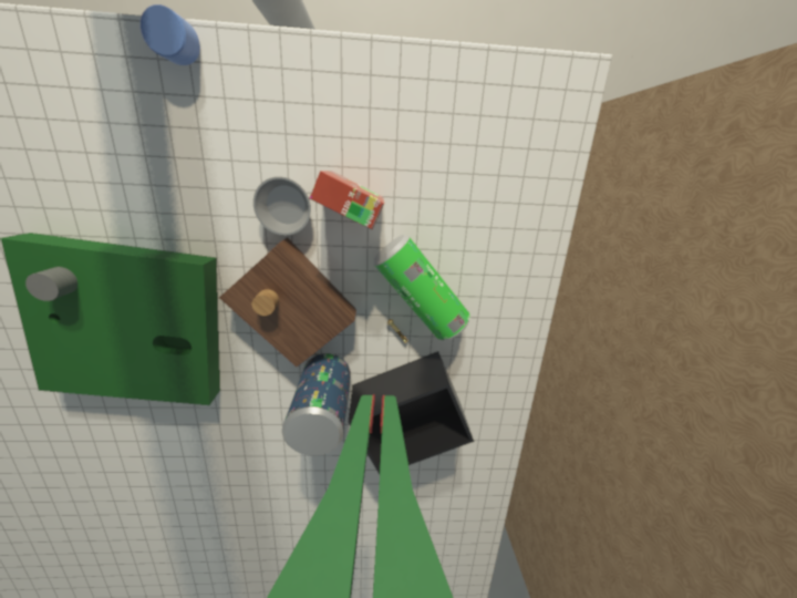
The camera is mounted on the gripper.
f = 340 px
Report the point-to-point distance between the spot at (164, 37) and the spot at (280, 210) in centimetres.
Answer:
18
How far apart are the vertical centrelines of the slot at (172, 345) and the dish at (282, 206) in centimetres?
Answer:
22
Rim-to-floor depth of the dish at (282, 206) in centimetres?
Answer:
2
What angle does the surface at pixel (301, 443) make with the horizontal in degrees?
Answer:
0
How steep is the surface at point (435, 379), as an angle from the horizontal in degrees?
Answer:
90
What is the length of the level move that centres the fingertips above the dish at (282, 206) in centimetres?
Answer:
13
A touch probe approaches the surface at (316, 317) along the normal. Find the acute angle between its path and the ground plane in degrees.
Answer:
90
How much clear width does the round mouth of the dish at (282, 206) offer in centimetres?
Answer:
6
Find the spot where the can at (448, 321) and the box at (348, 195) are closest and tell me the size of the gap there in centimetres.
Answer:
3
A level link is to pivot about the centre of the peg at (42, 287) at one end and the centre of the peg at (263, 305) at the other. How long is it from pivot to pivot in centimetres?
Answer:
22
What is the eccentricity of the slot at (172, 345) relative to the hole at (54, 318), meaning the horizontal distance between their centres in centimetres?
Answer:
13
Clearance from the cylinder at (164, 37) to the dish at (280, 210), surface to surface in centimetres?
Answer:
13
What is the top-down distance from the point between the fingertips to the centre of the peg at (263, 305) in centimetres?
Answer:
13
